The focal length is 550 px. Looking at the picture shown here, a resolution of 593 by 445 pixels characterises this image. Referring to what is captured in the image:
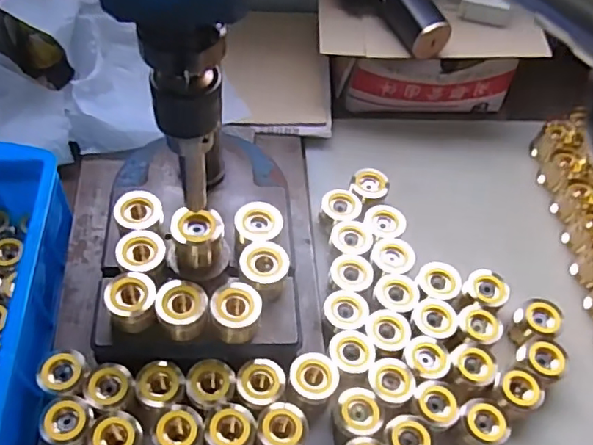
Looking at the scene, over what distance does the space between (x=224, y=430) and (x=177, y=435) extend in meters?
0.039

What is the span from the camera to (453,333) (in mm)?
517

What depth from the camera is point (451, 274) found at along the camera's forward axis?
551 mm

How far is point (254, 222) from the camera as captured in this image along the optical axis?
48.7cm

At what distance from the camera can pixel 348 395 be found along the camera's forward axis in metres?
0.467

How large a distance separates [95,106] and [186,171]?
300 mm

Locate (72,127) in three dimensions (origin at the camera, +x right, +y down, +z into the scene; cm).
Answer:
(-25.3, -10.4, 61.0)

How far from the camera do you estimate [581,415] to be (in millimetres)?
519

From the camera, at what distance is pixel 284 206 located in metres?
0.546

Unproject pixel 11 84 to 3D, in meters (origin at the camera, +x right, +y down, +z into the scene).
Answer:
(-0.351, -0.167, 0.666)

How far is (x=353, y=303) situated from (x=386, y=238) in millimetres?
88

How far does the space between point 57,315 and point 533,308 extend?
0.456 metres

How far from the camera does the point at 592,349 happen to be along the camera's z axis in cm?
55.9

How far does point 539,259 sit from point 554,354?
13.4cm

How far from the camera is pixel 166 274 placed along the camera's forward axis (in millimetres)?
460

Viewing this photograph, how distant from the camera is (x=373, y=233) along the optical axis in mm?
572

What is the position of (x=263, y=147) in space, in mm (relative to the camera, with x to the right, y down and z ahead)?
(-41, -83, 646)
